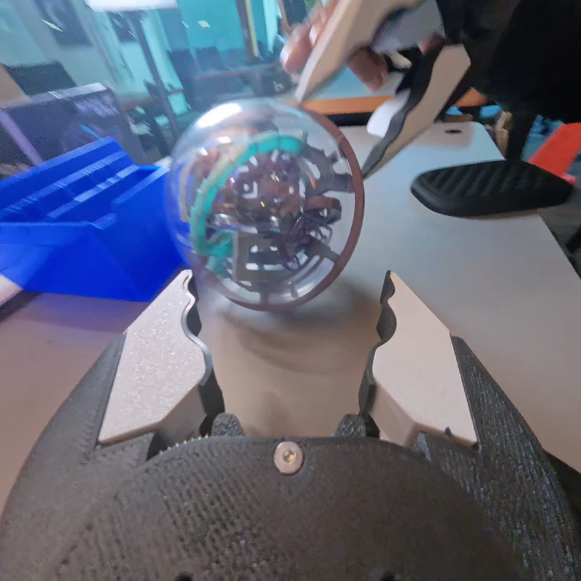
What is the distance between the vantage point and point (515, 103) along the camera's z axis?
0.272m

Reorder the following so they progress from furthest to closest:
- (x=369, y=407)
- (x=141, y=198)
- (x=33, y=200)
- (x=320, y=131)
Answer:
(x=33, y=200) > (x=141, y=198) > (x=320, y=131) > (x=369, y=407)

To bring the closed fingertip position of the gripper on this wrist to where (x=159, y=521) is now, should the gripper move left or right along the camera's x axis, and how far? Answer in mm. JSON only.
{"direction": "left", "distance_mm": 23}

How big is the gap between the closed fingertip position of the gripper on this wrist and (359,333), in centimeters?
10.0

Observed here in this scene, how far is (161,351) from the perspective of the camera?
0.259 ft

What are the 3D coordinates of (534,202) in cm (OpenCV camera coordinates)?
(30.8, -11.1, 30.8)

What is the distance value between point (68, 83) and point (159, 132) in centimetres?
77.5

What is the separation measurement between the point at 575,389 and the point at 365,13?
10.54 inches

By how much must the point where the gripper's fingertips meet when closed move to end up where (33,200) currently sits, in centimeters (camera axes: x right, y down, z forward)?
(-32.9, -10.1, 15.9)

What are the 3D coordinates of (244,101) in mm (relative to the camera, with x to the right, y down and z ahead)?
(-30, -121, 157)

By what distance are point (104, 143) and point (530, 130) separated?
1172 millimetres

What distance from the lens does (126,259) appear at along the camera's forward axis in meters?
0.230

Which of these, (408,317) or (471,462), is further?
(408,317)

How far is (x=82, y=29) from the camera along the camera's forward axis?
11.410 ft

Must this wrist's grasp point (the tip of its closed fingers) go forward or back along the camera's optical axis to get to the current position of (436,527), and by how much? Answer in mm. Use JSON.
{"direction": "back", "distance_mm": 111}

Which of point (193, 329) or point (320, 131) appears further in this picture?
point (320, 131)

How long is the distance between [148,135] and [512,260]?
2.533 metres

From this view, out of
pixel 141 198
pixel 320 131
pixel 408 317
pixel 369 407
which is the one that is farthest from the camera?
pixel 141 198

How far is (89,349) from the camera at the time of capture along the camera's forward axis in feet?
0.763

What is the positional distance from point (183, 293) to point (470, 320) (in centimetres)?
22.8

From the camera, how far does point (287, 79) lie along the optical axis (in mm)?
880

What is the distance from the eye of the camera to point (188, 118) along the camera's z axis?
12.330 feet

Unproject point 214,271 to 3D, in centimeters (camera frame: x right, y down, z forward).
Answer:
(-5.2, -1.3, 16.8)

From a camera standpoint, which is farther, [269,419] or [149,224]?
[149,224]

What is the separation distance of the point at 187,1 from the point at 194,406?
650.3 cm

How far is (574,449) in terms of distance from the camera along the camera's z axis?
142 millimetres

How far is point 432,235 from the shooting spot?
298 mm
